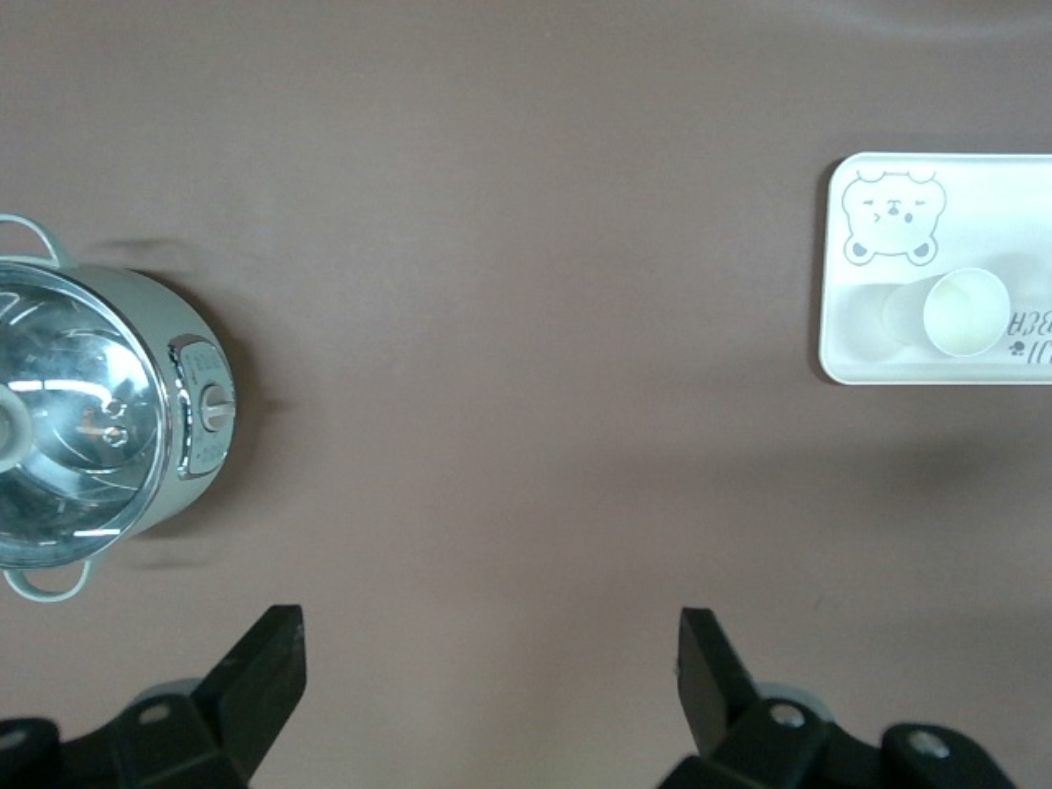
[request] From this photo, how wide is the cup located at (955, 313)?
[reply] 6.9 centimeters
